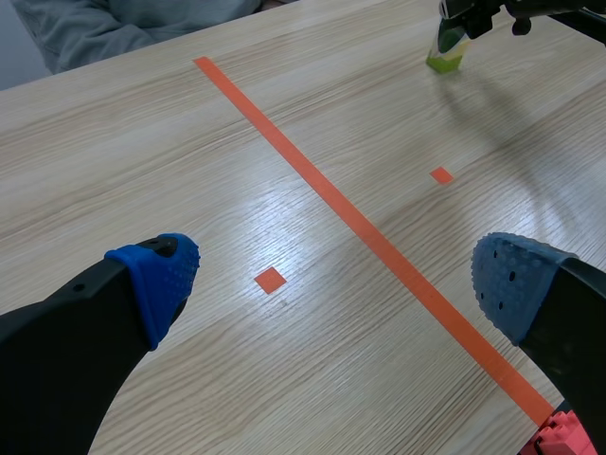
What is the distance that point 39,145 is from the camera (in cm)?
38.8

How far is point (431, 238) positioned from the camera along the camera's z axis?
13.80 inches

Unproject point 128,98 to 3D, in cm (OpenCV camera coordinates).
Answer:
(-20.9, -16.1, 43.5)

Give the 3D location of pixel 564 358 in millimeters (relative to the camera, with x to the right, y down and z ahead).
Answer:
(56, 27, 80)

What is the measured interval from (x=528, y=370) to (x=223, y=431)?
23.5cm

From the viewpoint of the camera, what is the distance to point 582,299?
7.4cm

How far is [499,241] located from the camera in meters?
0.096

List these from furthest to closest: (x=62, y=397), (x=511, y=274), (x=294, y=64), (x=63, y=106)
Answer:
(x=294, y=64), (x=63, y=106), (x=511, y=274), (x=62, y=397)

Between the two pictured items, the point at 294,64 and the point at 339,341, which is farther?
the point at 294,64

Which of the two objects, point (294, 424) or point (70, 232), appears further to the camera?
point (70, 232)

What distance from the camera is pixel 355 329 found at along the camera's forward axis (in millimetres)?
299

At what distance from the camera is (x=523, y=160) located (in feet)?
1.352

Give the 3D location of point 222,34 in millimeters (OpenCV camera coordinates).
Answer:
(-117, -278, 513)

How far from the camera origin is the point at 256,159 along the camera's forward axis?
392 mm

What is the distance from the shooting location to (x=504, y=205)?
376mm

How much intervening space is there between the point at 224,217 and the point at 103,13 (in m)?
0.512

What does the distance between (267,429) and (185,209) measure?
8.14 inches

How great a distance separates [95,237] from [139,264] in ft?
0.947

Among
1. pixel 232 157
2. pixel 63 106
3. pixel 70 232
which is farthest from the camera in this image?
pixel 63 106

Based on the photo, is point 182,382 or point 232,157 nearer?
point 182,382

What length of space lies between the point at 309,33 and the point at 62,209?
39.3cm

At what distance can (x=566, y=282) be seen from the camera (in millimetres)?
77

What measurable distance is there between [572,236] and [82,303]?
41.8 cm
